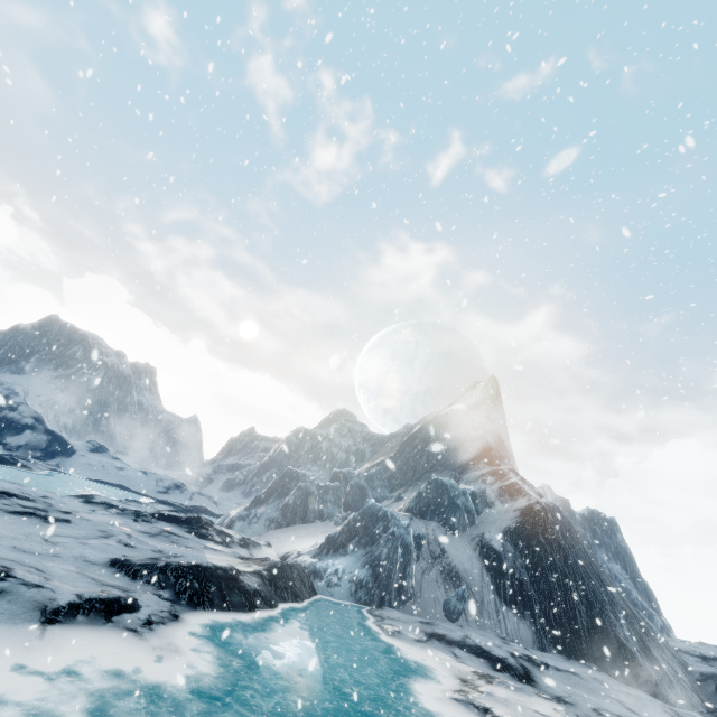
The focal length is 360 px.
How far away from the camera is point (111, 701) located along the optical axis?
639 cm

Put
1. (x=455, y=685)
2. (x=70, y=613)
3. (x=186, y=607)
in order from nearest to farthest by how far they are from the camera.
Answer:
(x=70, y=613) < (x=186, y=607) < (x=455, y=685)

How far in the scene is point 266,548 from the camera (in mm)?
27781

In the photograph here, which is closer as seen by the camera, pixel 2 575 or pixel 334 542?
pixel 2 575

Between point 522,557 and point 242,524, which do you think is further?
point 242,524

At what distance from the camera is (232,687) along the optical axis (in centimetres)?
810

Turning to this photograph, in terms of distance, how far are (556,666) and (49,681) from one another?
22.5 meters

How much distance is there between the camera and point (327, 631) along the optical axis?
48.8ft

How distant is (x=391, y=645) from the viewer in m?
14.9

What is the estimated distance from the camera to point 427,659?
1438 cm

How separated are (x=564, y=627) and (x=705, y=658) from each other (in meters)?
35.8

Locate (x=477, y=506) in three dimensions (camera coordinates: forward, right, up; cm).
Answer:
(3397, 1131, -1407)

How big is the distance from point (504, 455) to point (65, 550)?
46.4 metres

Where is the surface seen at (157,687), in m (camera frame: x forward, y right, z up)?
(7.19, -4.03, -6.59)

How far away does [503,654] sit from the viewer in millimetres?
16562

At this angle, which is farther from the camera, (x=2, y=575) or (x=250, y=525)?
(x=250, y=525)

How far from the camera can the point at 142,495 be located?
44.1 meters

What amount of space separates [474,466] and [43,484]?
42.8 meters

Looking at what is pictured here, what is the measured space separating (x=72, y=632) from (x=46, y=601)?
3.82 feet

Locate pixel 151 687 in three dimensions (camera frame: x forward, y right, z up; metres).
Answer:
(7.13, -4.11, -6.54)

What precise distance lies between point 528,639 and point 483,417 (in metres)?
34.2

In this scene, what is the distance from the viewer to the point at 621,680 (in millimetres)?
21203

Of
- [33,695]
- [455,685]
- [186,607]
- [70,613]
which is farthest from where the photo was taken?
[455,685]
